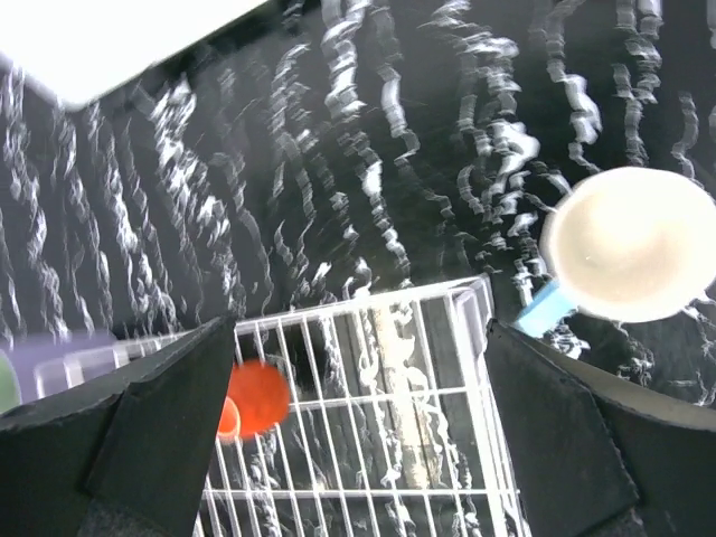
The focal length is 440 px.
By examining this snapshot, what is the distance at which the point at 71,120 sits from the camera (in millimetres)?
540

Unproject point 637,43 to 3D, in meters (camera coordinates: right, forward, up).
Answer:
(0.200, 0.314, 0.167)

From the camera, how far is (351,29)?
39.4 cm

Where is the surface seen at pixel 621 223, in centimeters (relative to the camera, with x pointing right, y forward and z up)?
(14.2, 23.9, 2.8)

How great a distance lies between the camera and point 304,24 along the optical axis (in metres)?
0.410

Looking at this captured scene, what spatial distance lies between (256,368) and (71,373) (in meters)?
0.191

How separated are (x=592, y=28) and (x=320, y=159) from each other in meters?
0.243

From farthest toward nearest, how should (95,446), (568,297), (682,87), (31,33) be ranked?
1. (31,33)
2. (682,87)
3. (568,297)
4. (95,446)

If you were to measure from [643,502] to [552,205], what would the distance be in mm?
313

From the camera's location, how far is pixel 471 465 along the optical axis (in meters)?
0.391

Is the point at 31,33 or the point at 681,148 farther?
the point at 31,33

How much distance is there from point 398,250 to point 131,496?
0.329 meters

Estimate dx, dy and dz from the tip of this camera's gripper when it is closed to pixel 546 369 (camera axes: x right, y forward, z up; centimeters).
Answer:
(4.4, -5.0, -0.3)

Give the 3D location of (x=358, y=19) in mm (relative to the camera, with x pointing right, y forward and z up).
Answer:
(-3, 390, 228)

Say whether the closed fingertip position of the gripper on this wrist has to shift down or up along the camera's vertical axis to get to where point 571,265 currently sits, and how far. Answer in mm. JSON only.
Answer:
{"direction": "up", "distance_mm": 24}

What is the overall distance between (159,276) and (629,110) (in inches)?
19.24

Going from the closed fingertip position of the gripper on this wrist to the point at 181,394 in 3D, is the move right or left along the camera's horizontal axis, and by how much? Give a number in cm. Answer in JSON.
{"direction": "left", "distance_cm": 4.3}

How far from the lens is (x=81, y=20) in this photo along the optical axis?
41.2 centimetres

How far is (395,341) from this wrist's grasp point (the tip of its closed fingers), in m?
0.263

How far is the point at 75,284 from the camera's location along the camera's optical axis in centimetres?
56.4

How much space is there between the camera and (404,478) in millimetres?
417

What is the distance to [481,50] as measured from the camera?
0.355m

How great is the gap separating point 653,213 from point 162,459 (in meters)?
0.252

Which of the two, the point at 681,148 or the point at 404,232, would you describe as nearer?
the point at 681,148

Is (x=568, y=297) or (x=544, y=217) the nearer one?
(x=568, y=297)

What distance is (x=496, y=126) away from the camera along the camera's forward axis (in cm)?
35.6

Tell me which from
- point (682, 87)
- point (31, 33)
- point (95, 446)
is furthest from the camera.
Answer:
point (31, 33)
